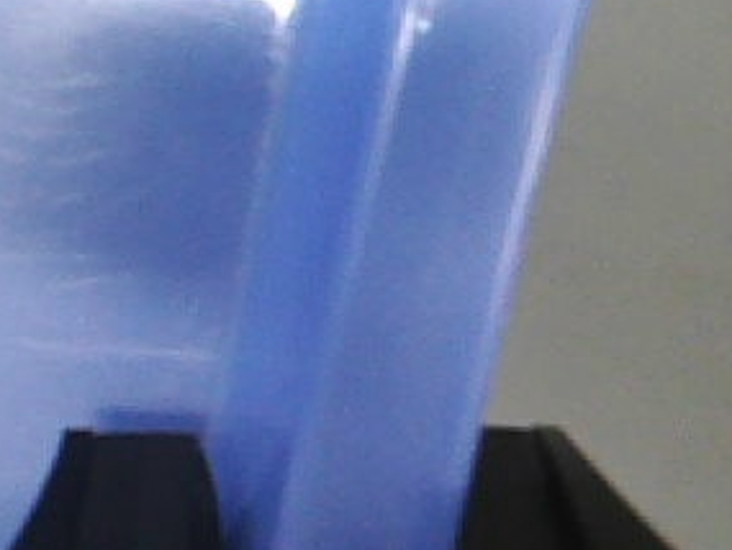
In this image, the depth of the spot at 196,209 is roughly 13.6 centimetres.
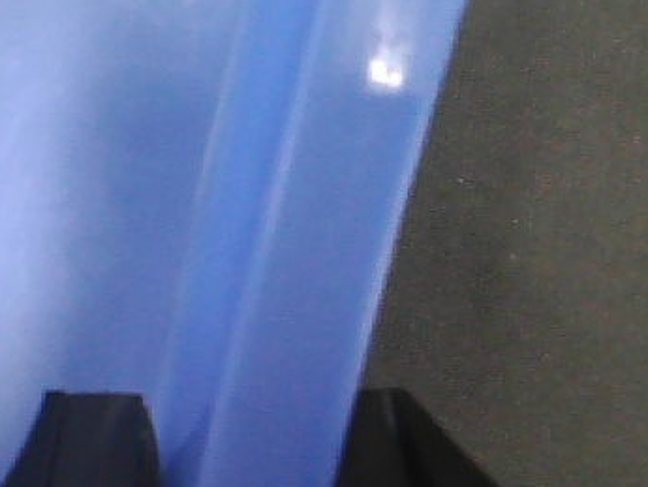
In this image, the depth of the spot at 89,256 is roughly 14.8 centimetres.
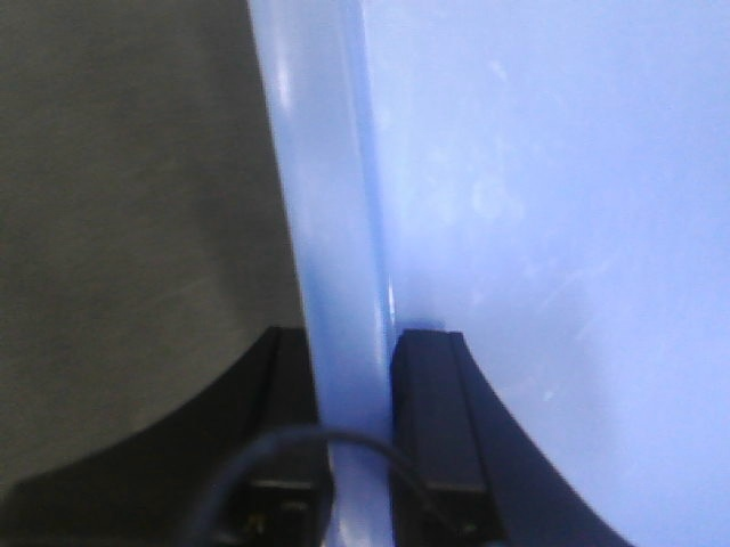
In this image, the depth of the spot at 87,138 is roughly 33.1 centimetres.
